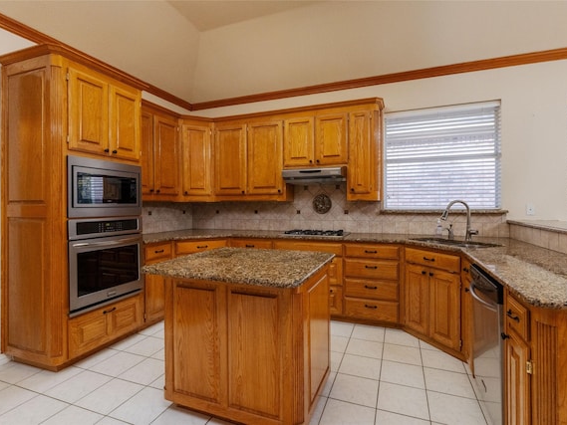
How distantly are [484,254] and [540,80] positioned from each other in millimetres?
2265

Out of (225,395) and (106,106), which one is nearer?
(225,395)

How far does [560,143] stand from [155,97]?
4.70 meters

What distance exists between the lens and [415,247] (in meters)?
2.68

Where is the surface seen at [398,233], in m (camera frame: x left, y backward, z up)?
(-1.39, -3.36, -0.25)

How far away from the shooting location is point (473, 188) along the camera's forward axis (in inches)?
123

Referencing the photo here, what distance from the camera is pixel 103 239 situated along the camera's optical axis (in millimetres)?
2464

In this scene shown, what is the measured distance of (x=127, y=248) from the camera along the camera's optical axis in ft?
8.80

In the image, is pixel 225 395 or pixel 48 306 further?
pixel 48 306

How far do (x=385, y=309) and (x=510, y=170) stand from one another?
1.99 meters

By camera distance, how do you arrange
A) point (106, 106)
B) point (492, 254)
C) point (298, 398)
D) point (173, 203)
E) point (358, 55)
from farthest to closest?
point (173, 203) → point (358, 55) → point (106, 106) → point (492, 254) → point (298, 398)

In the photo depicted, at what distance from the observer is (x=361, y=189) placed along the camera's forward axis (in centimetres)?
325

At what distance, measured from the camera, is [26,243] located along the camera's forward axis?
228cm

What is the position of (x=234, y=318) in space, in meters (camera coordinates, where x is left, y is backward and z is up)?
(0.26, -1.56, -0.58)

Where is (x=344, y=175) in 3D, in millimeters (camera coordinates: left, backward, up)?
(-728, -3332, 437)

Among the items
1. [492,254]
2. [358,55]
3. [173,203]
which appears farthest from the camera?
[173,203]

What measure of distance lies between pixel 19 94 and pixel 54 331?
1.87 m

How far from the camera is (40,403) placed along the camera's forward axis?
1885 mm

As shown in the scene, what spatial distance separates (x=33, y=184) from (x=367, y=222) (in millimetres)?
3281

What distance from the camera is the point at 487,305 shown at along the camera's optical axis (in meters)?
1.53

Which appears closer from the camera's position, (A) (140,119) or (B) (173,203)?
(A) (140,119)

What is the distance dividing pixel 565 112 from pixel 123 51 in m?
4.64

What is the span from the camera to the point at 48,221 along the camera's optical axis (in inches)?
86.4
